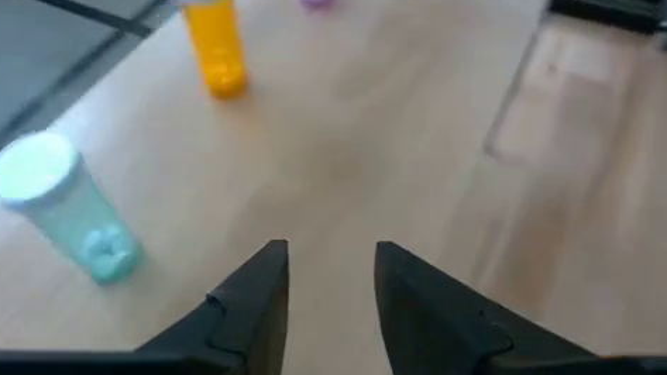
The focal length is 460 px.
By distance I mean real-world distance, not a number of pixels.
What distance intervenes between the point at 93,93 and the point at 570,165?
35.7 centimetres

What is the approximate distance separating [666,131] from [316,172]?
0.36m

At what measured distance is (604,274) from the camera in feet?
1.09

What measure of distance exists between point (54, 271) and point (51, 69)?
1.89 m

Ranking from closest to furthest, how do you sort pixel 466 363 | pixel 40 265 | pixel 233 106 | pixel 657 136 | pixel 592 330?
1. pixel 466 363
2. pixel 40 265
3. pixel 233 106
4. pixel 592 330
5. pixel 657 136

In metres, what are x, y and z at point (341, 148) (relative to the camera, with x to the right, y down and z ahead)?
(0.003, -0.018, 0.209)

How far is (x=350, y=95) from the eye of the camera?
22.9 centimetres

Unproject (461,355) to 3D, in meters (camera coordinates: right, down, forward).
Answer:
(0.018, 0.024, 0.066)

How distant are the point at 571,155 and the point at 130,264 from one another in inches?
14.07

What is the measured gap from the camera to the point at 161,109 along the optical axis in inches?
8.86

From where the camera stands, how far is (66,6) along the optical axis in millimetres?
1938

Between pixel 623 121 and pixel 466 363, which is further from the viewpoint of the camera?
pixel 623 121

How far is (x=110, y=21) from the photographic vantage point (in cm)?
186.4

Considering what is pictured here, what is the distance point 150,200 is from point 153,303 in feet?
0.16

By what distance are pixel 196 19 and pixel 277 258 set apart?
0.14 m

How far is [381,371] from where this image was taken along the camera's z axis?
0.506 feet

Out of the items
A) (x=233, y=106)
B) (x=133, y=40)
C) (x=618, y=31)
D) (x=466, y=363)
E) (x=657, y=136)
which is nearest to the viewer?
(x=466, y=363)

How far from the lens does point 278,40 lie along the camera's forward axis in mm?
254

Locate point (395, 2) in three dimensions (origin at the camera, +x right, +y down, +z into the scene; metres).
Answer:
(0.036, -0.110, 0.273)

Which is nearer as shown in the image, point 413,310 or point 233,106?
point 413,310

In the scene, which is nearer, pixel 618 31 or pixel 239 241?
pixel 239 241

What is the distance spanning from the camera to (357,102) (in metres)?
0.23

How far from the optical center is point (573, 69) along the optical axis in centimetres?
45.3
